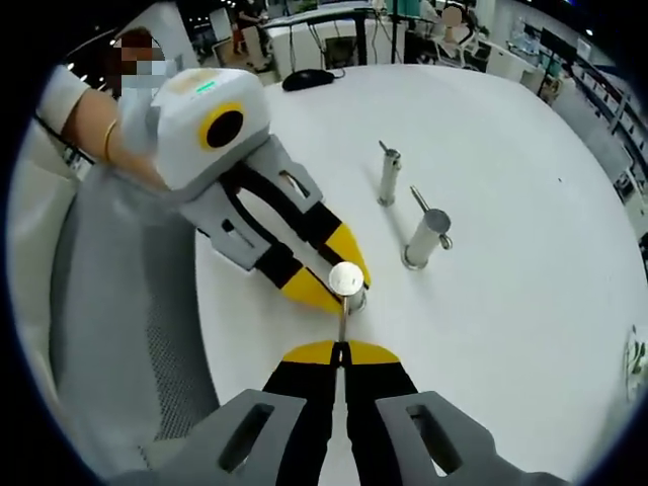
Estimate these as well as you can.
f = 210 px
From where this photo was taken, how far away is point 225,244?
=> approx. 11.3 centimeters
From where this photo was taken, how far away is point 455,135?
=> approx. 25.5 centimeters
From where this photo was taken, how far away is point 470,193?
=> approx. 20.8 centimeters
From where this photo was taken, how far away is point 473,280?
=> approx. 16.8 centimeters
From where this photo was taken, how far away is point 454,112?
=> approx. 28.5 centimeters
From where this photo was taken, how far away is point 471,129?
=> approx. 26.4 centimeters
